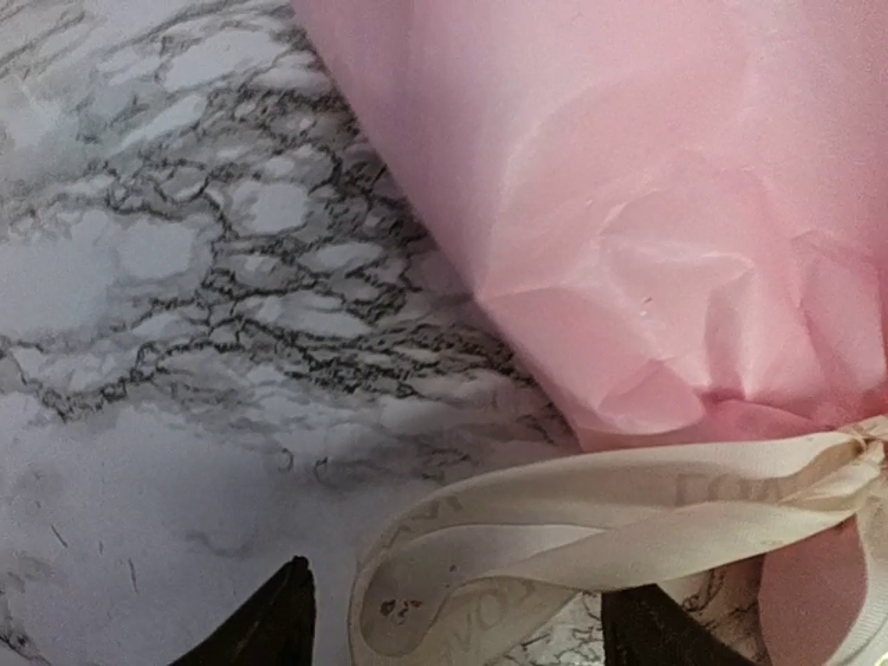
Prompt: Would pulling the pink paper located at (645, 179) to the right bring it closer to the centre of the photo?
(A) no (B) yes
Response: (A)

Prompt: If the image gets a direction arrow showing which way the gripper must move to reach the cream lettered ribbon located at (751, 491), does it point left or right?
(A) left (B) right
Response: (B)

